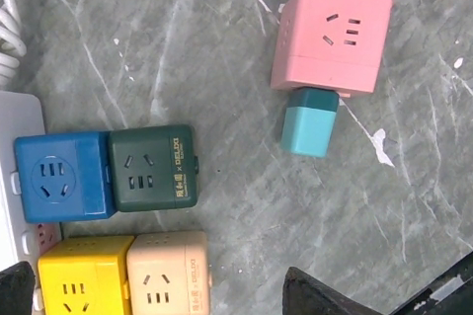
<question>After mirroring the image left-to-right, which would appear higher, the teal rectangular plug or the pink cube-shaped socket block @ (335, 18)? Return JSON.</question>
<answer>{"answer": "the pink cube-shaped socket block"}</answer>
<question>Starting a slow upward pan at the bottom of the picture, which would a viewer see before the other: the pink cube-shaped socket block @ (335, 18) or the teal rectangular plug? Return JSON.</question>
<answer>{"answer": "the teal rectangular plug"}</answer>
